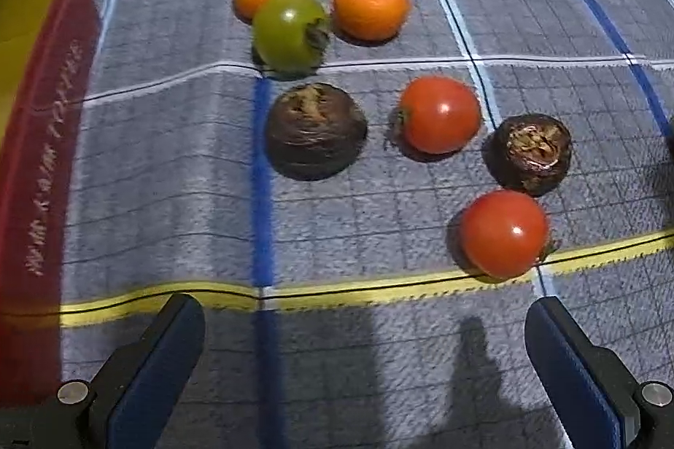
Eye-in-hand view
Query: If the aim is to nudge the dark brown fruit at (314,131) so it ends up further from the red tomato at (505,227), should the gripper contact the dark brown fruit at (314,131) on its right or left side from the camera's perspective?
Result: right
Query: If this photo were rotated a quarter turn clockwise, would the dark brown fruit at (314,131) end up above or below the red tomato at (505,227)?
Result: above
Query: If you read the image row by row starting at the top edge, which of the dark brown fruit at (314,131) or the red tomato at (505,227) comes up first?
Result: the dark brown fruit
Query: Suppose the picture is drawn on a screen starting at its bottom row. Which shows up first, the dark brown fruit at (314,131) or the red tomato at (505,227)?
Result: the red tomato
